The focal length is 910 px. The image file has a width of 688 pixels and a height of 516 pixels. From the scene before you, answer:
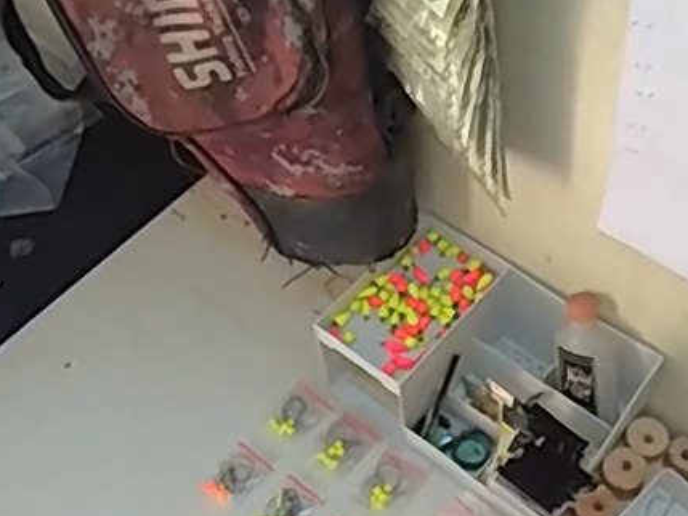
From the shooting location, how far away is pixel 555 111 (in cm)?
59.0

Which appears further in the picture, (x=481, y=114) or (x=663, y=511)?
(x=663, y=511)

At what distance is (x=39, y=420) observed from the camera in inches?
31.69

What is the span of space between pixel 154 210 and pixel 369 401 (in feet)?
0.955

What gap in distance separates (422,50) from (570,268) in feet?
0.777

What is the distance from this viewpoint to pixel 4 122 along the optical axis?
3.217ft

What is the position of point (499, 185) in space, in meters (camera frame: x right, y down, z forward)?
(0.104, -0.048, 0.601)

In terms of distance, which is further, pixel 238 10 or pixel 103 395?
pixel 103 395

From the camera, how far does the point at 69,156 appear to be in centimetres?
97.0

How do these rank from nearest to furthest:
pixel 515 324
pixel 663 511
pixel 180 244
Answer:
pixel 663 511, pixel 515 324, pixel 180 244

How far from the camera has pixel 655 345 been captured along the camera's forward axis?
0.667 meters

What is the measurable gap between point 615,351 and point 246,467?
1.010ft

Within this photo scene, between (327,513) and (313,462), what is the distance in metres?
0.046

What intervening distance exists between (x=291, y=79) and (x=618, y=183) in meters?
0.212

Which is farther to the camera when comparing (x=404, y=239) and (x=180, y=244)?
(x=180, y=244)

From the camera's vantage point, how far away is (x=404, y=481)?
2.357 ft

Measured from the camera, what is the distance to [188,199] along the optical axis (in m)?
0.933

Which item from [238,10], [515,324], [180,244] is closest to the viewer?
[238,10]

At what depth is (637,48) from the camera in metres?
0.474

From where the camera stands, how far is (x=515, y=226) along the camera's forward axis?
2.256 feet

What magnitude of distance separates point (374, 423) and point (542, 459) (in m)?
0.183

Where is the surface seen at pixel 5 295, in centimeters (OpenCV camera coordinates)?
(-30.7, 3.6, 86.0)

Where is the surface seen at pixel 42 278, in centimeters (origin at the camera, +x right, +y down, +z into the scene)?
(-27.4, 2.0, 85.9)
